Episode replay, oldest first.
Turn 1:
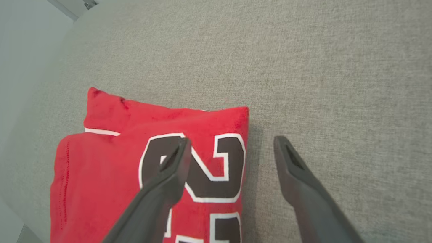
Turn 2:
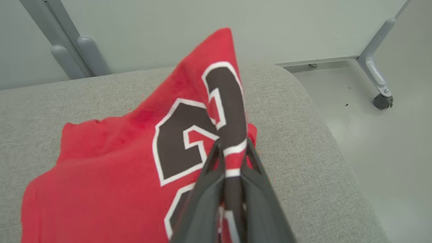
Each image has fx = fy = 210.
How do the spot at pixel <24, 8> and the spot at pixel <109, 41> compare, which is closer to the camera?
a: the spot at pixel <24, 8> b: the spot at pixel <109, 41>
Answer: a
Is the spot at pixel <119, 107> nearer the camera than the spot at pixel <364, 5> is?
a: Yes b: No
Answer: a
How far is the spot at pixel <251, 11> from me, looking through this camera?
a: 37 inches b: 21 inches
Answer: b
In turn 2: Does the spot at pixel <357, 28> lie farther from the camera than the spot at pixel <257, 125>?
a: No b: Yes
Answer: b
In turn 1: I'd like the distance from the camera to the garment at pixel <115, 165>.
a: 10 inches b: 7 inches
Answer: b
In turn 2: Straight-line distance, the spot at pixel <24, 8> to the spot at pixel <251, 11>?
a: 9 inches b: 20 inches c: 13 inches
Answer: b
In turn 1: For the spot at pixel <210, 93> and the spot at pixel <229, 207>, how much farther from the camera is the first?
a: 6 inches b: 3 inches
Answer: b
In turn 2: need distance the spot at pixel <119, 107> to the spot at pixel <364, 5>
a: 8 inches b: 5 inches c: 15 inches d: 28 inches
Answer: d
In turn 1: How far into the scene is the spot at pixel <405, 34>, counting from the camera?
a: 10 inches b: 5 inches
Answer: b
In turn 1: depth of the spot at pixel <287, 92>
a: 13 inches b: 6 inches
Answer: b
